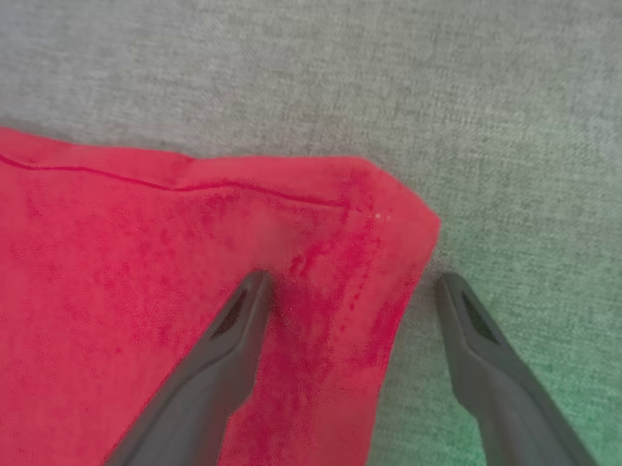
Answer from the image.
- Please verify whether the lens is less than 1 in from pixel (488, 238). Reply YES or NO.
- NO.
- Measure pixel (585, 275) to pixel (605, 199), straight line.
- 0.7 in.
- Work out how far pixel (414, 449) is from the camera's viewpoint.
- 3.7 in.
- Can you tell how far pixel (605, 199) is from the camera?
- 3.5 in.
- the depth at pixel (585, 275)?
- 3.5 in.
